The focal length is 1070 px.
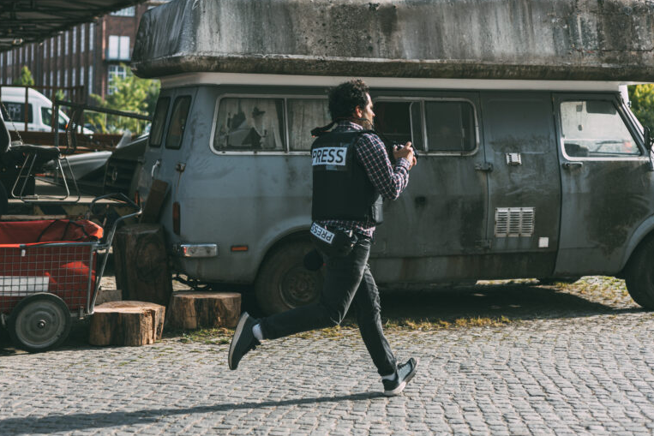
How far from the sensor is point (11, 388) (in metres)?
6.61

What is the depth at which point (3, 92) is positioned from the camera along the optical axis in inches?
1073

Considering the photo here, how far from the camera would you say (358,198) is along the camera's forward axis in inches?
252

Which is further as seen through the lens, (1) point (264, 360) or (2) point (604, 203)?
(2) point (604, 203)

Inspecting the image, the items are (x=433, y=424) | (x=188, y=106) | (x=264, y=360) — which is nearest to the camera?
(x=433, y=424)

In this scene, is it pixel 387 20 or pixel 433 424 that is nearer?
pixel 433 424

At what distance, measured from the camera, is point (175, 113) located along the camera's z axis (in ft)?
30.8

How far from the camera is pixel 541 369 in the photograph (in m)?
7.37

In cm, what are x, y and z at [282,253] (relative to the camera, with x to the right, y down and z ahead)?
(-37, 29, 897)

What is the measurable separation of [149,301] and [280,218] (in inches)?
51.3

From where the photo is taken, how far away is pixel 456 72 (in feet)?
30.6

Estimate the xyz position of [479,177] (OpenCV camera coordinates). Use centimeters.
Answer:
(135, -36, 950)

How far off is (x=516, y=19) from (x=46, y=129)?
19126 mm

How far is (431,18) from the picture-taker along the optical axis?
9250 millimetres

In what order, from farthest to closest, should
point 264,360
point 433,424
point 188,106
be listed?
point 188,106, point 264,360, point 433,424

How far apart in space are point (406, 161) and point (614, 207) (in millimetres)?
4095

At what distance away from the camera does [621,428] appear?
5.92m

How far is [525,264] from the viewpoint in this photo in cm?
970

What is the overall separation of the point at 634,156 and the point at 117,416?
19.4 feet

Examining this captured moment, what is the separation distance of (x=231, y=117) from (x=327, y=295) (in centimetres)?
289

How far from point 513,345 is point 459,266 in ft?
4.50

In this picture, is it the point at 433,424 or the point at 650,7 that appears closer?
the point at 433,424

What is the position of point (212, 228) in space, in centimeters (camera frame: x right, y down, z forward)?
(-93, 8, 868)
